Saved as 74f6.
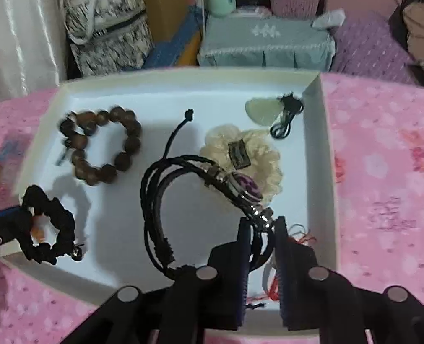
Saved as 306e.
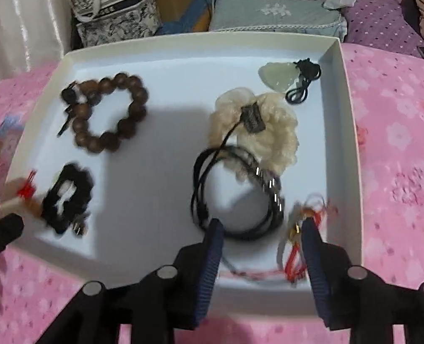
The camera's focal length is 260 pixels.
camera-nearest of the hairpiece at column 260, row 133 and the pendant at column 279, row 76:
the hairpiece
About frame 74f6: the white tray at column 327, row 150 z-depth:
7.8 inches
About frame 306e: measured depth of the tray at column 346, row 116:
7.0 inches
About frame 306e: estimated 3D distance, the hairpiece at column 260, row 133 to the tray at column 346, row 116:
2.7 inches
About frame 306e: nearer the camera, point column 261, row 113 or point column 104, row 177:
point column 261, row 113
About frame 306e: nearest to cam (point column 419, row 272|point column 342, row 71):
point column 419, row 272
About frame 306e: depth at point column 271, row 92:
8.2 inches
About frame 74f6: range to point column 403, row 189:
7.4 inches
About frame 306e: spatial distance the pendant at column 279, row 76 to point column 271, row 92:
1.2 inches
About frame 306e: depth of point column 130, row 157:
9.1 inches
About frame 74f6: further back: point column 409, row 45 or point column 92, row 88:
point column 409, row 45
